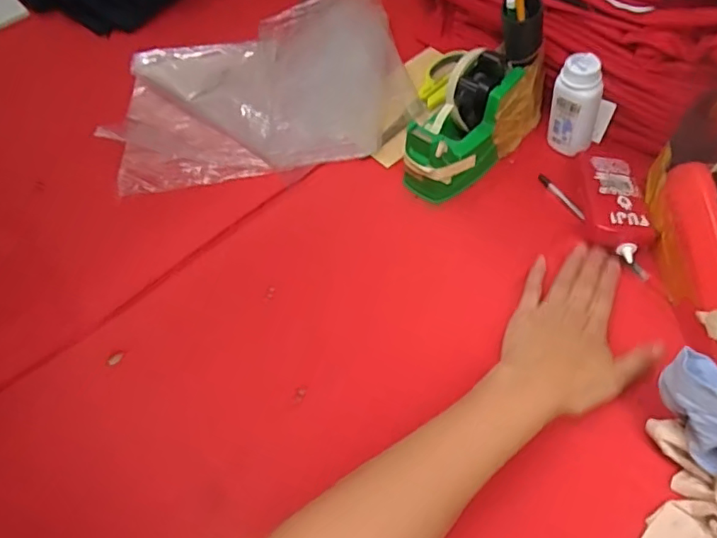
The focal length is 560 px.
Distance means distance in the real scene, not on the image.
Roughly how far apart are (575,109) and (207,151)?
0.388m

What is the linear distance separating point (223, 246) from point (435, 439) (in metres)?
0.302

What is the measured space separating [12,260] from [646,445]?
0.630m

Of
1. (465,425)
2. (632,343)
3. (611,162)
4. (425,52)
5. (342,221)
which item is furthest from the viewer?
(425,52)

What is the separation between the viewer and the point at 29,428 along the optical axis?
1.689 feet

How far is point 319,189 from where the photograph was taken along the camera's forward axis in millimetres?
585

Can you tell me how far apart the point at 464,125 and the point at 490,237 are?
11.4 centimetres

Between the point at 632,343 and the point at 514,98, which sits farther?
the point at 514,98

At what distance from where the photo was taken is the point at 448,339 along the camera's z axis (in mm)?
527

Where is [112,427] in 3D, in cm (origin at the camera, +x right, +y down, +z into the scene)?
(-20.4, 13.4, 50.9)

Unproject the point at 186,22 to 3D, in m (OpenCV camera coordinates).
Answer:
(-0.239, -0.351, 0.823)

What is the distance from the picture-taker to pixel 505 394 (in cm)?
37.7

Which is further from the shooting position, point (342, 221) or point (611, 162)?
point (342, 221)

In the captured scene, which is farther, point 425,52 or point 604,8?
point 425,52

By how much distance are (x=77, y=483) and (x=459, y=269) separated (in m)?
0.380

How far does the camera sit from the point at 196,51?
72.3 cm

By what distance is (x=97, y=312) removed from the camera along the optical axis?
21.56 inches

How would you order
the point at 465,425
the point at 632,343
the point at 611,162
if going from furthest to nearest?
the point at 611,162, the point at 632,343, the point at 465,425

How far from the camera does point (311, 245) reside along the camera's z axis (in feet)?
1.837

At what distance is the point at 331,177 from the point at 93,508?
36.0 centimetres

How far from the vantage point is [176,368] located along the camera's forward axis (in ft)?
1.660

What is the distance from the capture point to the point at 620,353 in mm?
417

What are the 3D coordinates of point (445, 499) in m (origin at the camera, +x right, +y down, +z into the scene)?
(0.055, 0.141, 0.344)
